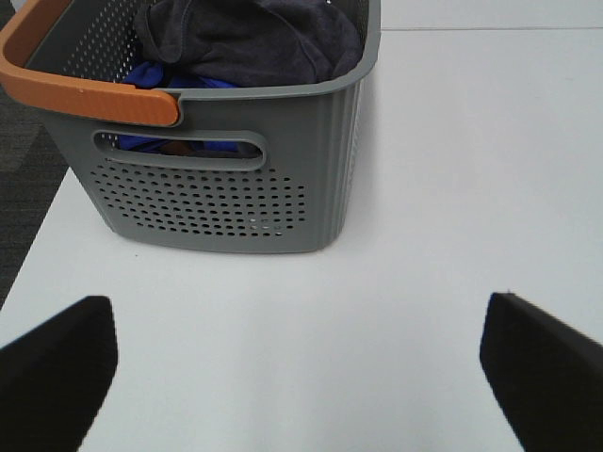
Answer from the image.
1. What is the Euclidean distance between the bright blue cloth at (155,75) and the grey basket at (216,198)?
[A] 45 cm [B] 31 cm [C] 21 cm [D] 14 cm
[C]
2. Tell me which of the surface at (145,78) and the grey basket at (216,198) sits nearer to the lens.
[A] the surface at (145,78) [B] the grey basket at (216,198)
[B]
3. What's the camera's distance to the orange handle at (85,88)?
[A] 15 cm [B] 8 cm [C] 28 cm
[C]
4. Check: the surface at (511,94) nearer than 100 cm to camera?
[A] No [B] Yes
[B]
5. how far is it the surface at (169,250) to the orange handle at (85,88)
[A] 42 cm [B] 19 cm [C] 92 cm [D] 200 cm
[B]
